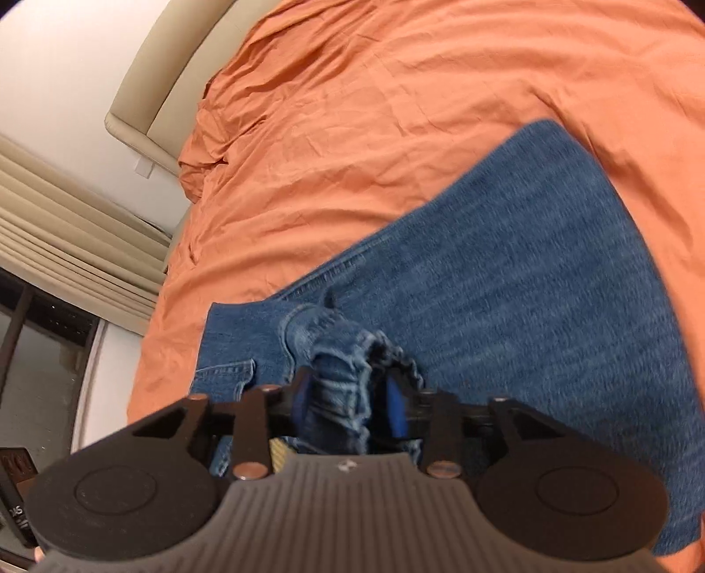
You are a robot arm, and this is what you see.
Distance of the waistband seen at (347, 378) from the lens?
About 12.3 cm.
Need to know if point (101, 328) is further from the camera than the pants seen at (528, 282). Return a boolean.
True
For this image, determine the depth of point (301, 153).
About 41.1 cm.
